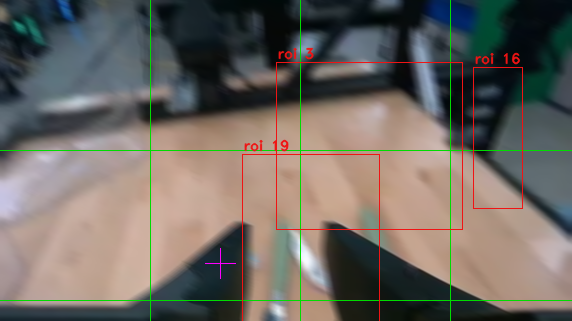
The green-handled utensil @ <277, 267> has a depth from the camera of 33.6 cm.
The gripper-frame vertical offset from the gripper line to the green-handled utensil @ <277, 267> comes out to 13.6 cm down.
